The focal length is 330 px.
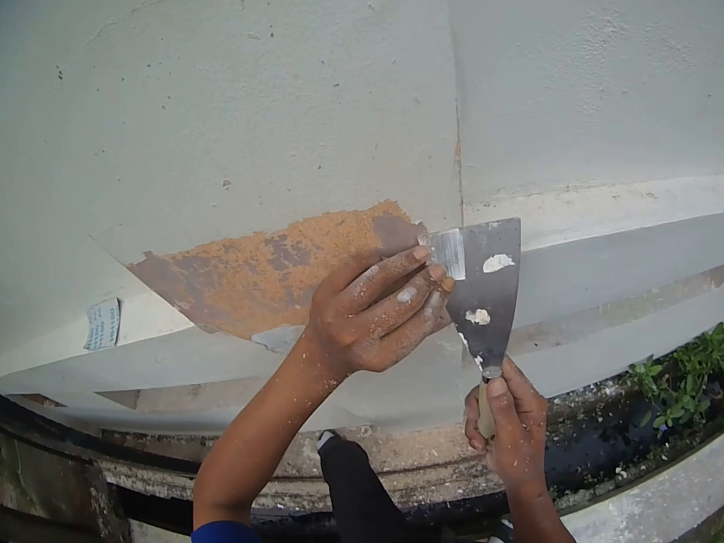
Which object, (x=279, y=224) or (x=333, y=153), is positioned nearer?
(x=333, y=153)

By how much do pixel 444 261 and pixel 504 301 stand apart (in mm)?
54

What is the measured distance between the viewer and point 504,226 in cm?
21.4

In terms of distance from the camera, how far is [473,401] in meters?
0.256

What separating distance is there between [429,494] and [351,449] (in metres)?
0.512

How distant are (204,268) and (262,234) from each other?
2.55 inches

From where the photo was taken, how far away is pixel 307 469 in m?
1.103

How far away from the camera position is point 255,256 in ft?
0.764

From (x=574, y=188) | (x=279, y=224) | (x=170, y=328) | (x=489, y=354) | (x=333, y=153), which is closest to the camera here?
(x=333, y=153)

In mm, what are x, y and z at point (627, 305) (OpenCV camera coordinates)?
(663, 80, 638)

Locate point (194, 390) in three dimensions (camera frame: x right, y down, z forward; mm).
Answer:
(-508, 339, 851)

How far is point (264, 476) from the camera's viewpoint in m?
0.277

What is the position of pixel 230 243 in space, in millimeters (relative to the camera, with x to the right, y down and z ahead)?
(-92, -20, 219)

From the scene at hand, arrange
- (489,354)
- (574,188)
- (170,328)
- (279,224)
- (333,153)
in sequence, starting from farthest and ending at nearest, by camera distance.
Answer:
(170,328)
(574,188)
(489,354)
(279,224)
(333,153)

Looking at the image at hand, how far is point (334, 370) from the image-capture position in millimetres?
258

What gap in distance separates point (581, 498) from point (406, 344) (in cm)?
156.5

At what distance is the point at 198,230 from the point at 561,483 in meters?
1.916

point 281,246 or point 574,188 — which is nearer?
point 281,246

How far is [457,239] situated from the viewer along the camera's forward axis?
223 millimetres

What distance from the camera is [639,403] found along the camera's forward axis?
1301 mm

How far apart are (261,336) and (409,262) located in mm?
209

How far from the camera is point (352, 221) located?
212 millimetres

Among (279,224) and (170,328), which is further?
(170,328)
